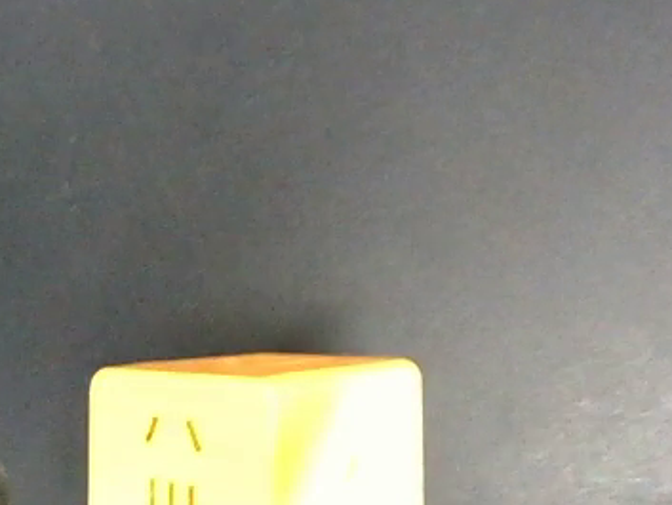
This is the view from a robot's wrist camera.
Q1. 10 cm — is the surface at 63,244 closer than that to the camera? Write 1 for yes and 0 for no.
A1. 0

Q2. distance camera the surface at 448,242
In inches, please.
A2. About 9.2 in.

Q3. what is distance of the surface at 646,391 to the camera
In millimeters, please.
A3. About 235 mm.

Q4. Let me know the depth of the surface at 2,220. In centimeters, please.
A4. About 22.6 cm.

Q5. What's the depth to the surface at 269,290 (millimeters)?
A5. About 230 mm.

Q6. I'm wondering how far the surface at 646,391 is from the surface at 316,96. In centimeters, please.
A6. About 14.1 cm.

